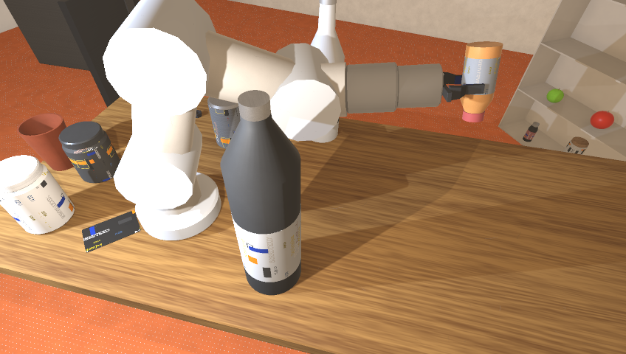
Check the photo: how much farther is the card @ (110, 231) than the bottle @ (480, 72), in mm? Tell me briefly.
117 millimetres behind.

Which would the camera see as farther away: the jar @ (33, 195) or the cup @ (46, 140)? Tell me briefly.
The cup lies farther out.

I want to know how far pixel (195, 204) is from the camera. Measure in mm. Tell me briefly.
Depth: 583 millimetres.

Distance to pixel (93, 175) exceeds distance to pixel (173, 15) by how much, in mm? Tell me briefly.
Looks like 263 millimetres.

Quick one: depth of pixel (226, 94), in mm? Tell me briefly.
Looks like 445 millimetres.

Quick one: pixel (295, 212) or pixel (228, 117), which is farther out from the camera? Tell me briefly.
The farther one is pixel (228, 117).

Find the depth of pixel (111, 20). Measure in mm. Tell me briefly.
That's 1778 millimetres.

